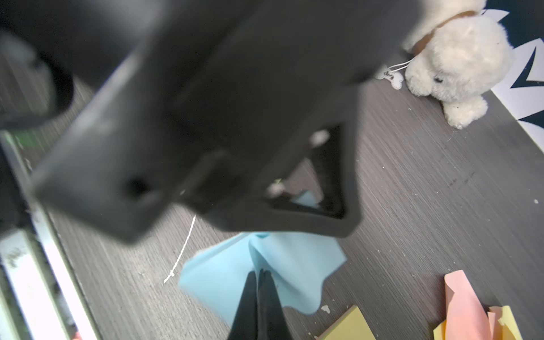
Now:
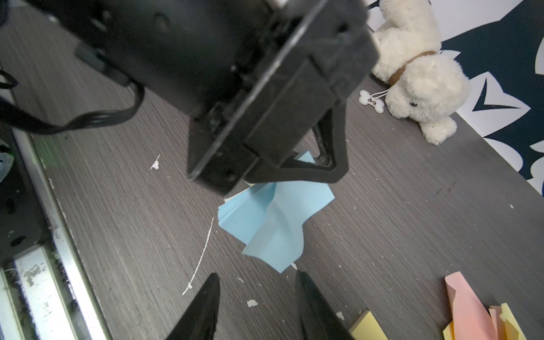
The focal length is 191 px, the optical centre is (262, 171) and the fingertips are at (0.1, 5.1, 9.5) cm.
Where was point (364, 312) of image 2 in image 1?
[352, 306]
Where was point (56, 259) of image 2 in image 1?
[37, 242]
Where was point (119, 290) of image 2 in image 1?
[100, 274]
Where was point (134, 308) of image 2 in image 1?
[115, 293]
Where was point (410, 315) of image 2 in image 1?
[401, 312]
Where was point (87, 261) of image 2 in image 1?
[69, 246]
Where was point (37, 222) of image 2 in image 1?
[14, 205]
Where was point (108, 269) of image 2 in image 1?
[89, 253]
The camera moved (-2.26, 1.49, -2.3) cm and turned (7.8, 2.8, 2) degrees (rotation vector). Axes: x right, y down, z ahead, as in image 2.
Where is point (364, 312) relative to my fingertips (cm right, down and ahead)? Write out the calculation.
Same point in image 1: (352, 306)
Lens distortion: small
With the camera's turn undone = (352, 306) rotated by (-7.8, -2.8, -2) degrees = (356, 342)
Parallax in y = 342 - 312 = 30 px
Pixels from centre = 342 - 171 = 171 px
Depth = (focal length * move down - pixels from centre * move ahead) / parallax = (191 * 1.49 - 171 * (-2.3)) / 30 = (284.59 - (-393.3)) / 30 = 677.89 / 30 = 22.6 cm
Right of the camera ≈ 12.2 cm
Down from the camera ≈ 15.6 cm
From the fingertips = (right, down, depth) - fingertips = (12.2, 15.6, 22.6) - (0.1, 5.1, 9.5) = (12.1, 10.5, 13.1) cm
Between the fingers? no
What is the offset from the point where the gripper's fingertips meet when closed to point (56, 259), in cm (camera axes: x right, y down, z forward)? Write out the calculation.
Same point in image 1: (37, 242)
Lens distortion: small
With the camera's turn undone = (37, 242) rotated by (-7.8, -2.8, -2) degrees = (0, 289)
Parallax in x = 0 - 56 = -56 px
Pixels from centre = 0 - 262 = -262 px
Depth = (focal length * move right - pixels from centre * move ahead) / parallax = (191 * (-2.26) - (-262) * (-2.3)) / (-56) = (-431.66 - 602.6) / (-56) = -1034.26 / (-56) = 18.5 cm
Right of the camera ≈ -20.0 cm
Down from the camera ≈ 8.0 cm
From the fingertips = (right, down, depth) - fingertips = (-20.0, 8.0, 18.5) - (0.1, 5.1, 9.5) = (-20.1, 2.9, 9.0) cm
Between the fingers? no
